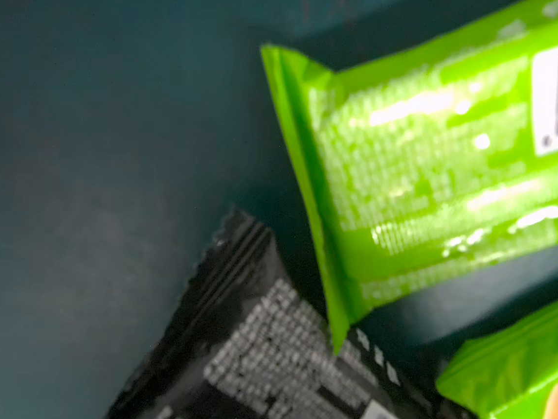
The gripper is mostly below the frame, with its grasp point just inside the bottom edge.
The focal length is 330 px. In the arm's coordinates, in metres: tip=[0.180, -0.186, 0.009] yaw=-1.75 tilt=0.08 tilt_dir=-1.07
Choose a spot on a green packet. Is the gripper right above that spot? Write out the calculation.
Green packet: at (467, 149)
Going straight down, the gripper lands at: (321, 415)
Gap right in the image ≈ 0.023 m
Gap up in the image ≈ 0.073 m
Image right, in the arm's axes = (cos(yaw), sin(yaw)) = (cos(-1.75), sin(-1.75)) = (-0.178, -0.984)
Image up, in the arm's axes = (-sin(yaw), cos(yaw)) = (0.984, -0.178)
Move = gap right × image right + gap up × image up = 0.023 × (-0.178, -0.984) + 0.073 × (0.984, -0.178) = (0.068, -0.036) m
Target = tip + move = (0.180, -0.186) + (0.068, -0.036) = (0.248, -0.222) m
Length of the move = √(0.068² + (-0.036)²) = 0.077 m
Lined up (within 0.02 m)? 0.077 ≥ 0.02, so no
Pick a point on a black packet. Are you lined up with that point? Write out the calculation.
Black packet: at (278, 402)
Going straight down, the gripper lands at: (321, 415)
Gap right in the image ≈ -0.010 m
Gap up in the image ≈ 0.025 m
Image right, in the arm's axes = (cos(yaw), sin(yaw)) = (cos(-1.75), sin(-1.75)) = (-0.178, -0.984)
Image up, in the arm's axes = (-sin(yaw), cos(yaw)) = (0.984, -0.178)
Move = gap right × image right + gap up × image up = -0.010 × (-0.178, -0.984) + 0.025 × (0.984, -0.178) = (0.026, 0.005) m
Target = tip + move = (0.180, -0.186) + (0.026, 0.005) = (0.206, -0.181) m
Length of the move = √(0.026² + 0.005²) = 0.026 m
Lined up (within 0.02 m)? 0.026 ≥ 0.02, so no
